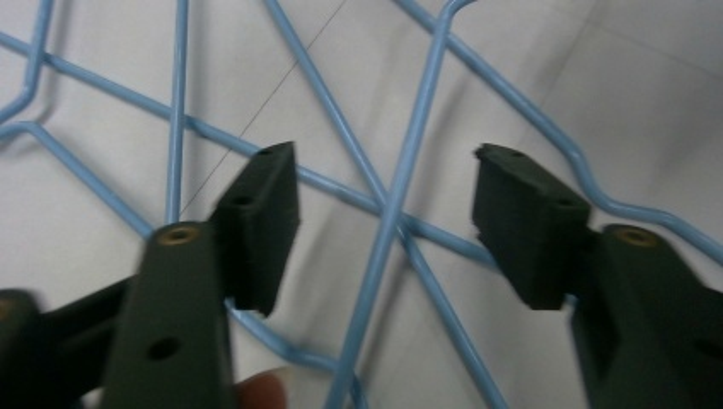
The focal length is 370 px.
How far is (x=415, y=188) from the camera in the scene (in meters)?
0.14

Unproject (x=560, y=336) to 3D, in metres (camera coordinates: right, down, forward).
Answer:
(0.064, 0.043, 0.119)

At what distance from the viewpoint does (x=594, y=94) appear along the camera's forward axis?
0.468 ft

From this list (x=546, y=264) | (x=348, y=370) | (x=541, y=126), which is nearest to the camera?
(x=546, y=264)

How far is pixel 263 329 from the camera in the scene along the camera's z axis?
0.12 meters

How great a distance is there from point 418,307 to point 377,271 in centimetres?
1.8

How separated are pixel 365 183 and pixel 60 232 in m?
0.11

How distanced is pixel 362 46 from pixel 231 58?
5.4 cm

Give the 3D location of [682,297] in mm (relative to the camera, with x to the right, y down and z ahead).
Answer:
(49, 14, 56)

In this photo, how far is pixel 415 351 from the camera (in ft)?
0.39

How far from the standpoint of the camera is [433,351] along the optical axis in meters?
0.12

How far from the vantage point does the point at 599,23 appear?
0.497 ft

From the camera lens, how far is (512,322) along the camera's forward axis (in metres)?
0.12

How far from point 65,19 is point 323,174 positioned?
5.34 inches

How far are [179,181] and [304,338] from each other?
0.241 feet

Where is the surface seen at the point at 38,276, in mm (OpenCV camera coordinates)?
(-113, 25, 129)

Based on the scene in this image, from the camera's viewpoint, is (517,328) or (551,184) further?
(517,328)

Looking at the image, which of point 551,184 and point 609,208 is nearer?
point 551,184

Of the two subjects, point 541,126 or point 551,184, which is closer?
point 551,184

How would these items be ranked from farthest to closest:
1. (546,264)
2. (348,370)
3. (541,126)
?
(541,126)
(348,370)
(546,264)

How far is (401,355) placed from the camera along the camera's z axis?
0.391 ft

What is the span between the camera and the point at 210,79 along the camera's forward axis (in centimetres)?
15.0

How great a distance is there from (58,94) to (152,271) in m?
0.14
